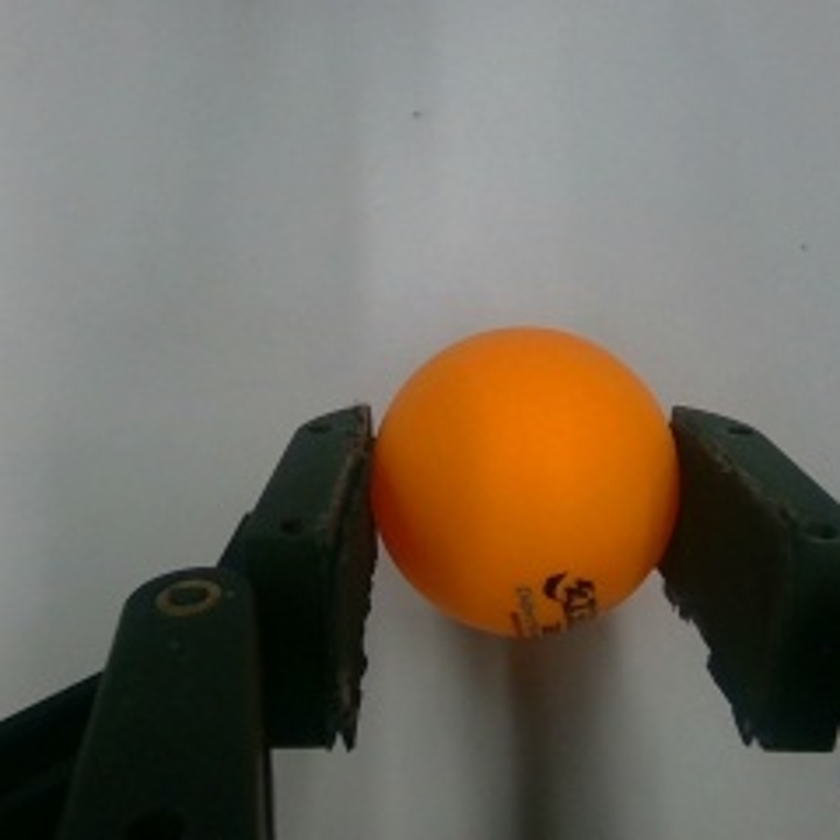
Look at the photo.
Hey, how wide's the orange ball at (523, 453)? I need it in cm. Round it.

3 centimetres

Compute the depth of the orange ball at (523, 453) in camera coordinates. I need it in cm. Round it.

8 centimetres

